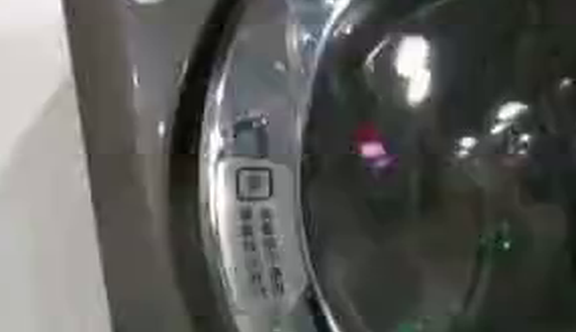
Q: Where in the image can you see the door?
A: <540, 169>
